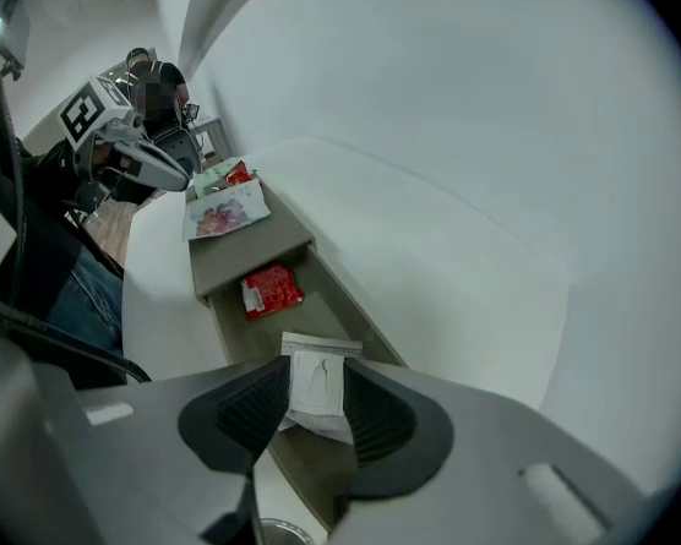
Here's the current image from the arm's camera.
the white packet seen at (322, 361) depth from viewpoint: 0.143 metres
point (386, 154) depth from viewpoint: 0.385 metres
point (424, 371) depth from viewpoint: 0.162 metres
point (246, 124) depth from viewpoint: 0.871 metres
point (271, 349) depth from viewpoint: 0.159 metres
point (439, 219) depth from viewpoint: 0.282 metres
